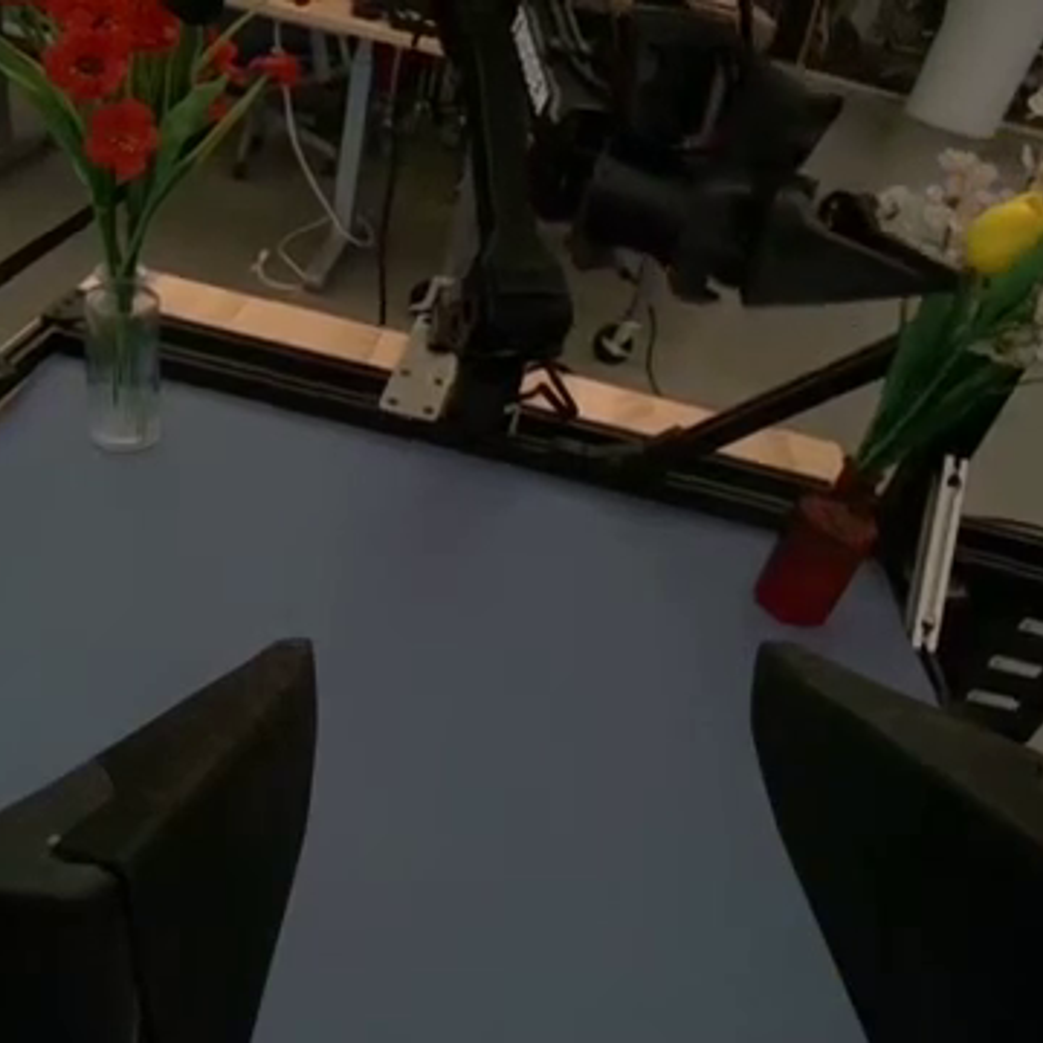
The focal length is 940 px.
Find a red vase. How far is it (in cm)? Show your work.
Position in the image: (815, 557)
Edges: (773, 618), (866, 482)
Span in pixels = √((866 − 773)² + (618 − 482)²) = 165 px
Actual span ≈ 11.9 cm
Depth = focal length × actual span / span in pixels = 940 × 11.9 / 165 = 67.8 cm
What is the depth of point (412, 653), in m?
0.594
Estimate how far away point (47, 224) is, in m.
2.883
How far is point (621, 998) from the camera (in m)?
0.443
